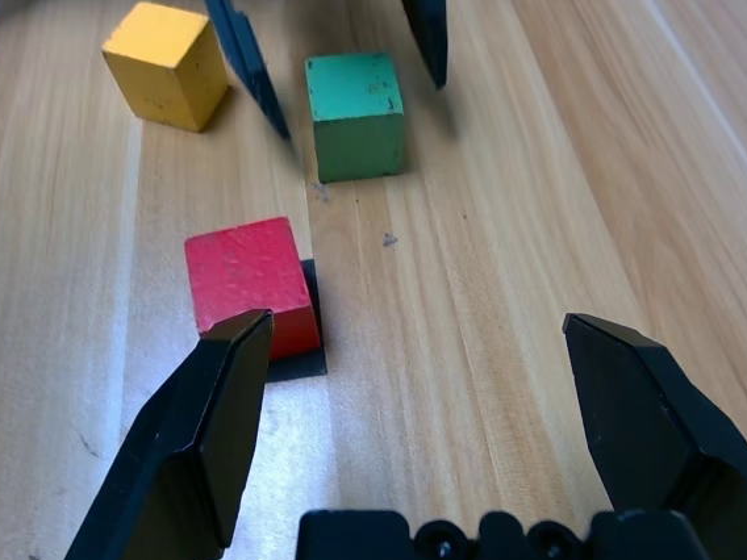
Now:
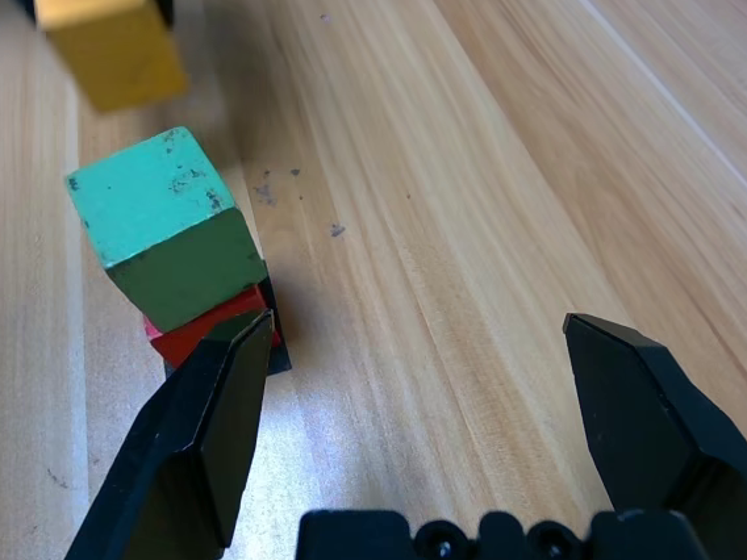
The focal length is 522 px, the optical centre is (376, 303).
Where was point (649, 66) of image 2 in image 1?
[727, 117]
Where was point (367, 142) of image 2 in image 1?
[430, 154]
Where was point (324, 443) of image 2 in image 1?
[349, 454]
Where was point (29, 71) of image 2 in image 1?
[104, 28]
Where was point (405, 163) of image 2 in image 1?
[466, 182]
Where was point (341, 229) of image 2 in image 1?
[393, 240]
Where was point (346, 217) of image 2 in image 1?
[400, 228]
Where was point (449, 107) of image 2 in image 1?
[517, 129]
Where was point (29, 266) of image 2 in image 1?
[83, 228]
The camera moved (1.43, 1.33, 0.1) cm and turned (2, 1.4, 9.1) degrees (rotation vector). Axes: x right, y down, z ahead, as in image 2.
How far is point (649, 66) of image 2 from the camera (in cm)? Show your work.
Same point in image 1: (727, 117)
Lens distortion: small
Without the rotation = (727, 117) rotated by (-2, -1.4, -9.1) degrees = (673, 89)
Parallax in x = 673 − 649 = 24 px
Pixels from centre = 673 − 376 = 297 px
Depth = (focal length × move right − pixels from centre × move ahead) / parallax = (522 × 1.43 − 297 × 0.1) / 24 = (746.46 − 29.7) / 24 = 716.76 / 24 = 29.9 cm
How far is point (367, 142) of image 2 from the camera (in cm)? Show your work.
Same point in image 1: (430, 154)
Lens distortion: small
Without the rotation = (430, 154) rotated by (-2, -1.4, -9.1) degrees = (394, 168)
Parallax in x = 394 − 367 = 27 px
Pixels from centre = 394 − 376 = 18 px
Depth = (focal length × move right − pixels from centre × move ahead) / parallax = (522 × 1.43 − 18 × 0.1) / 27 = (746.46 − 1.8) / 27 = 744.66 / 27 = 27.6 cm
